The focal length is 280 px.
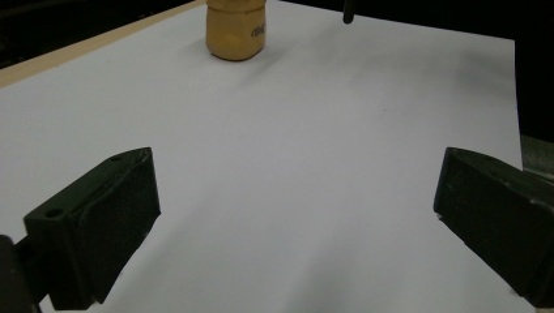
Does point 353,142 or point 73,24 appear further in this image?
point 73,24

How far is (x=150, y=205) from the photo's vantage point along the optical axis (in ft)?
0.295

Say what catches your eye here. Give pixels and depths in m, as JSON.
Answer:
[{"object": "cup", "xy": [237, 30], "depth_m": 0.339}]

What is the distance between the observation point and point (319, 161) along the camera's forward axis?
0.239m

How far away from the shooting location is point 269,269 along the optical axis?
0.171 meters

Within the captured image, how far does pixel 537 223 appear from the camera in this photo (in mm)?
64

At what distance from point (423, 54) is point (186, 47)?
1.104 ft

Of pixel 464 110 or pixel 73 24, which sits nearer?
pixel 464 110

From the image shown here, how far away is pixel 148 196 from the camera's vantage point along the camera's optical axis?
88mm

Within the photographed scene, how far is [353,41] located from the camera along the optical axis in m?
0.429

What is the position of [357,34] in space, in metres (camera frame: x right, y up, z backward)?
(0.127, 0.194, -0.446)

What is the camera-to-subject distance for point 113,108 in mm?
283

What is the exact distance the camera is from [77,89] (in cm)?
30.7

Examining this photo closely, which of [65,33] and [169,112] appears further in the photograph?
[65,33]

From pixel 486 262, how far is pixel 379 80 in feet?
0.983

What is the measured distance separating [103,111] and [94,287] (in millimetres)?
263

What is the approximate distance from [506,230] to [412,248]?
0.123 meters

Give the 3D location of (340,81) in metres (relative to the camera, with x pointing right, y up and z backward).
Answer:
(0.075, 0.090, -0.337)
